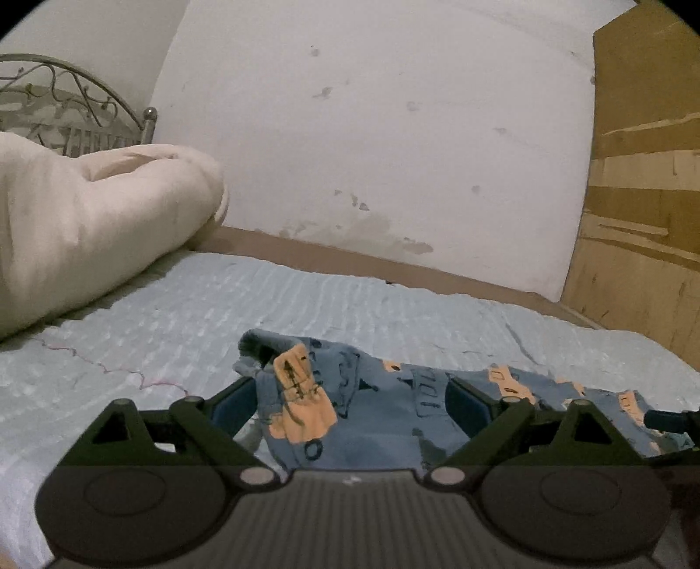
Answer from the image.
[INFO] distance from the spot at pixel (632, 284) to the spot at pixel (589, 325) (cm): 25.6
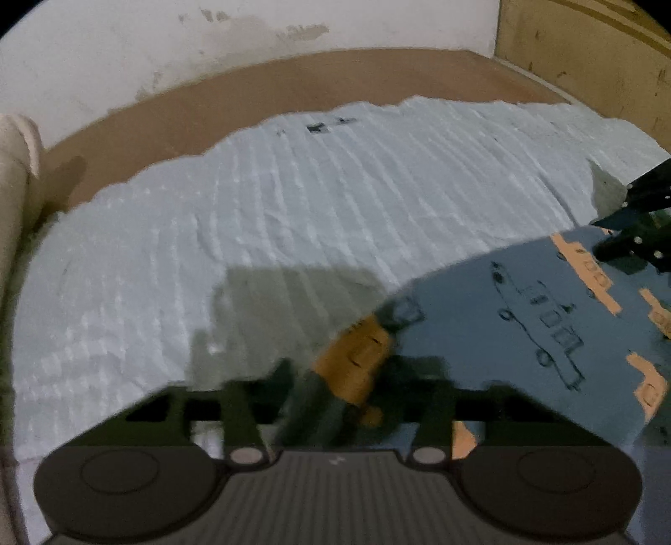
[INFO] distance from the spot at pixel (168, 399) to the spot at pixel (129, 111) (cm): 103.7
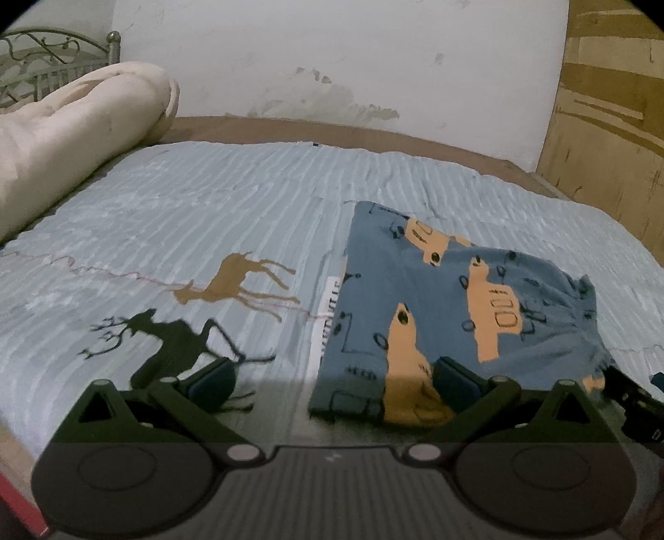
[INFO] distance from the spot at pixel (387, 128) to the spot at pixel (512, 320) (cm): 133.5
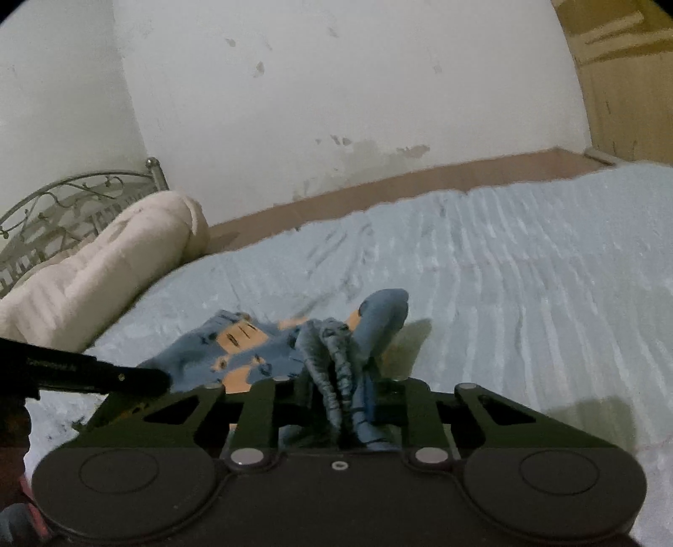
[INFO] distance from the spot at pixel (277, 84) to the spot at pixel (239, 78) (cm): 22.9
